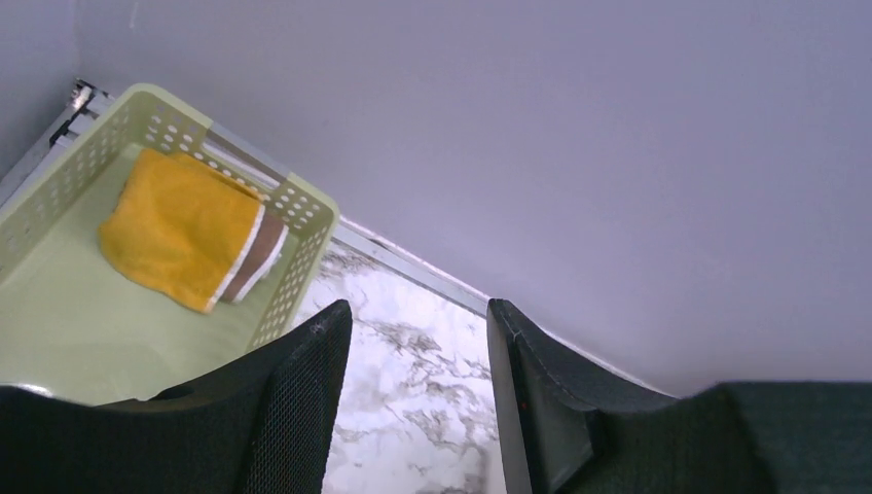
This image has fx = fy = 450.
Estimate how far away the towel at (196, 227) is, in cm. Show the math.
True size ≈ 12.2 cm
Edges: (162, 293), (224, 176)
Size in pixels = √((224 − 162)² + (293 − 176)²) = 132 px
Depth = focal length × true size ÷ size in pixels = 450 × 12.2 ÷ 132 = 41.6 cm
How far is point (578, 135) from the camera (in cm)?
37.9
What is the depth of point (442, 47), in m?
0.33
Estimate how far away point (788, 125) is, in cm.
32.9
